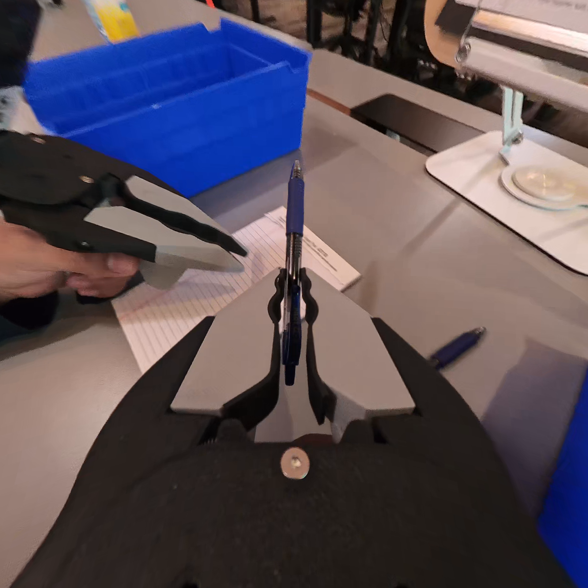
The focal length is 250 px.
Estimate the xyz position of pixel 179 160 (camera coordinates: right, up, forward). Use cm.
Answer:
(-12.9, 15.0, 27.6)

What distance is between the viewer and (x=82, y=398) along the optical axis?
191 mm

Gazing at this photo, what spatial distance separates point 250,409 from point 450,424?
0.051 metres

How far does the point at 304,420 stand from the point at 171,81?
0.494 meters

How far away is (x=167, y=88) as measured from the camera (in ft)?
1.228

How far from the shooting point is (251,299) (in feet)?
0.344

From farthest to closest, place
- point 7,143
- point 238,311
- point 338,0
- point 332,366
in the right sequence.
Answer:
1. point 338,0
2. point 7,143
3. point 238,311
4. point 332,366

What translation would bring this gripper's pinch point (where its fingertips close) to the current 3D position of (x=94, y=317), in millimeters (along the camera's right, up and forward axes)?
(-184, -36, 76)

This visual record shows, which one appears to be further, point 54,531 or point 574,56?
point 574,56

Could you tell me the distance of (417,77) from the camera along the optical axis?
200.2cm

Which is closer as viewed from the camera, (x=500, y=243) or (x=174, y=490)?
(x=174, y=490)

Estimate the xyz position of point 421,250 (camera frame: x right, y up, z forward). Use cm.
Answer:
(13.3, 4.6, 25.6)

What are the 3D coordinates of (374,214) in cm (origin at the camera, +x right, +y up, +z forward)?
(9.3, 9.2, 28.6)

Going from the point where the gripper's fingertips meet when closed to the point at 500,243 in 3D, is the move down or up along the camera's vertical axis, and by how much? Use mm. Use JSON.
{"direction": "up", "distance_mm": 38}

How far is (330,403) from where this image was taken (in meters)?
0.069

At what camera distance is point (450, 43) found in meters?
0.230

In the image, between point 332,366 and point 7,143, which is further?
point 7,143

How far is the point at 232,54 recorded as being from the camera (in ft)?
1.267

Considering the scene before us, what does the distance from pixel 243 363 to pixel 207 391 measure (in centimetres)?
1.3

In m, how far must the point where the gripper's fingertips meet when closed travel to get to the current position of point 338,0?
3.142

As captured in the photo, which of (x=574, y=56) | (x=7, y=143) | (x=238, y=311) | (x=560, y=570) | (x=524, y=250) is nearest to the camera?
(x=560, y=570)

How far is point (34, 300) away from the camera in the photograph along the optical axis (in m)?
0.230

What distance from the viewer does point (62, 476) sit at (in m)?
0.166

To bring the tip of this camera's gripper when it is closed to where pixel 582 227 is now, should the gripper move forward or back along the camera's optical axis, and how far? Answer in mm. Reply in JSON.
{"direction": "forward", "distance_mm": 108}

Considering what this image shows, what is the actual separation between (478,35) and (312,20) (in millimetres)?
859

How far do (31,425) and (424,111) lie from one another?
2.019ft

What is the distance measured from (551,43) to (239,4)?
5589 mm
